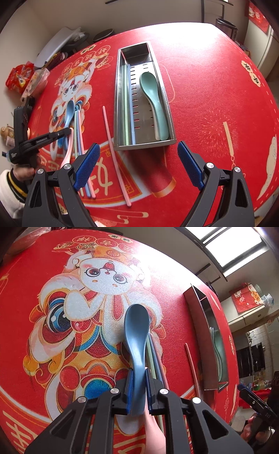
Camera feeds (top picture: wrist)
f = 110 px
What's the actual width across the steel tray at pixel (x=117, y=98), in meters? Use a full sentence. For the steel tray at pixel (x=117, y=98), the width is 0.09 meters.
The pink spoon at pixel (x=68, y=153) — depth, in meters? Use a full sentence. The camera sees the pink spoon at pixel (x=68, y=153) at a depth of 0.22 meters.
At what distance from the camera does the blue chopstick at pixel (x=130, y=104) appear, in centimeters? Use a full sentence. The blue chopstick at pixel (x=130, y=104) has a depth from the camera of 23 centimeters.
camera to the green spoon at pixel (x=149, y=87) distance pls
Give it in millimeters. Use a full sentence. The estimated depth of the green spoon at pixel (x=149, y=87) from the camera is 217 millimeters.
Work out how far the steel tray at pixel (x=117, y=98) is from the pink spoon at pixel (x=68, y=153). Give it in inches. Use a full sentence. distance from the steel tray at pixel (x=117, y=98) to the pink spoon at pixel (x=68, y=153) is roughly 7 inches
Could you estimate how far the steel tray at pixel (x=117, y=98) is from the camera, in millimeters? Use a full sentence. In this image, the depth of the steel tray at pixel (x=117, y=98) is roughly 202 millimeters.
